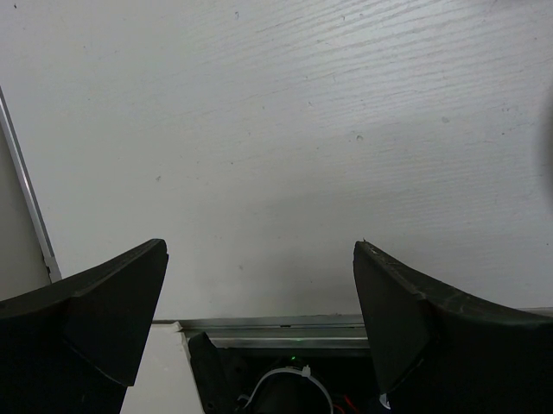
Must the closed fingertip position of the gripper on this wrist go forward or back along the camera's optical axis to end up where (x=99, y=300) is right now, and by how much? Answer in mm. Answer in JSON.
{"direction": "back", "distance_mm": 57}

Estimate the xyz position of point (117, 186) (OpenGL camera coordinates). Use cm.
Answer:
(-14.1, 2.2, -31.1)

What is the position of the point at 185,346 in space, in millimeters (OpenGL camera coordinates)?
(-81, -130, -322)

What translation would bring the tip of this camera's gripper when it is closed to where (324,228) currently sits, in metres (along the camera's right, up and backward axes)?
(0.046, 0.003, -0.107)

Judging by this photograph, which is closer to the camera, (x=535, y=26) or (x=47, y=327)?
(x=47, y=327)

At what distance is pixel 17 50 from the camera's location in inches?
12.32

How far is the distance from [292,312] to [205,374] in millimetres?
111

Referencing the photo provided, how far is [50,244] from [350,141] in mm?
344

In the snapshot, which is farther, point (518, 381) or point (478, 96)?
point (478, 96)

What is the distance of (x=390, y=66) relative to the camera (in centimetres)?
21.8

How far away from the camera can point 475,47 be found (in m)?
0.201

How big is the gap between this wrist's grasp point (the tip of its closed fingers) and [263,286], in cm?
14.3

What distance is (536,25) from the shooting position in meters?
0.191

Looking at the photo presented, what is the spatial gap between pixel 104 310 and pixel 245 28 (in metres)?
0.219

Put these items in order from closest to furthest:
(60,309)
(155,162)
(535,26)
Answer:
(60,309) < (535,26) < (155,162)

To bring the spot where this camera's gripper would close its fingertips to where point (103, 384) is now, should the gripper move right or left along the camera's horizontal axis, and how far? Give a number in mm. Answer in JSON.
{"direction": "left", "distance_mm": 42}

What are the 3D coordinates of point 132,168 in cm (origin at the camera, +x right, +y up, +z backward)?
(-12.2, 3.7, -30.0)

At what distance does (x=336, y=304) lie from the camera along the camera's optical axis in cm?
26.8

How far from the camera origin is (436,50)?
20.8cm

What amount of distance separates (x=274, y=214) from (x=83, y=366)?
19.2 cm

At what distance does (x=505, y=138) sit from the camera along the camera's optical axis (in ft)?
0.679

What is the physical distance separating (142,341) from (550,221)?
24.1 centimetres

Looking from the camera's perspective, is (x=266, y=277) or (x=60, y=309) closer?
(x=60, y=309)

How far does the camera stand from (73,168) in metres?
0.323

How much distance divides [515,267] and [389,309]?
0.567 ft

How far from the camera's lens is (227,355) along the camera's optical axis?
0.307 meters

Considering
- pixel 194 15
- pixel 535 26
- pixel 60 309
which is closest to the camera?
pixel 60 309
